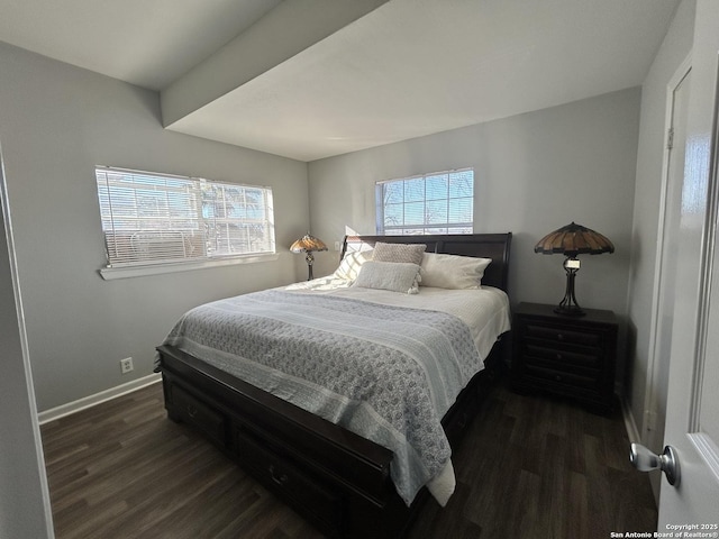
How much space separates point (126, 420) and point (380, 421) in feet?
7.00

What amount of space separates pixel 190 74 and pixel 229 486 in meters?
2.92

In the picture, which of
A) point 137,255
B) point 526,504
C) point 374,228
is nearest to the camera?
point 526,504

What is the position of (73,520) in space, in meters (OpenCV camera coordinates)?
(-1.37, 1.20, 1.44)

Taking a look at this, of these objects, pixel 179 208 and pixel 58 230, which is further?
pixel 179 208

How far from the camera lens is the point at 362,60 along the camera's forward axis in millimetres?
1792

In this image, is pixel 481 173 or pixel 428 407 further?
pixel 481 173

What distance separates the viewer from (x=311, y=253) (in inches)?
161

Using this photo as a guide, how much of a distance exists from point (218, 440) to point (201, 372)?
0.41 meters

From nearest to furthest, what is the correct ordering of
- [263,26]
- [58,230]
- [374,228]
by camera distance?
1. [263,26]
2. [58,230]
3. [374,228]

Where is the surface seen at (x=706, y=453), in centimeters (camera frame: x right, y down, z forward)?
(53, 28, 46)

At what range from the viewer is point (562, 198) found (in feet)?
8.35

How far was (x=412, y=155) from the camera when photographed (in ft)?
10.9

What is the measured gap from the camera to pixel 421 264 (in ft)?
9.46

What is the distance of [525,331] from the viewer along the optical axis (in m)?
2.34

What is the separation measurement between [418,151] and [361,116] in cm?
89

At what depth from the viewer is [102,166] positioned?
2406 mm

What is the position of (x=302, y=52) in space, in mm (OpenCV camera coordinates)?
(-317, -1214, 1678)

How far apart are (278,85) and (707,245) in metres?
2.29

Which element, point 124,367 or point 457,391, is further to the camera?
point 124,367

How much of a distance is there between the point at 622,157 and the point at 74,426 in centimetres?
451

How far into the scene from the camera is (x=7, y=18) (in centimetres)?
176

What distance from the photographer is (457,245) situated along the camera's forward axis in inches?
118
